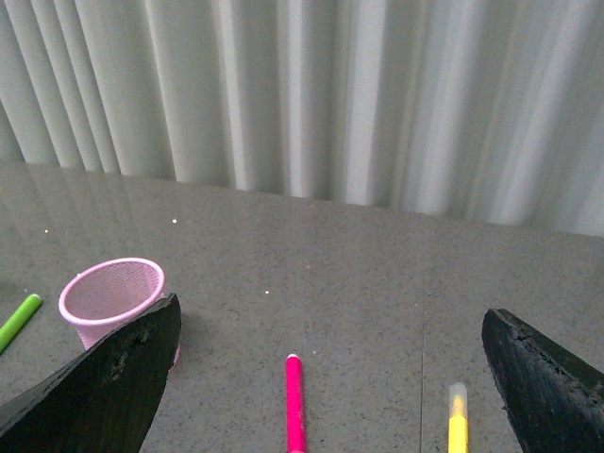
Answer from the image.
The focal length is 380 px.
Estimate the distance from the fingertips to the cup.

34.8 cm

In a straight line, how far is the yellow marker @ (x=458, y=392) from the fingertips?

31.5 cm

Could you tell me how far to the left or right the pink pen is from the fingers?

left 1.5 cm

Measured only along the gripper's pointing direction, how far away from the fingertips is the pink pen?

13.4 cm

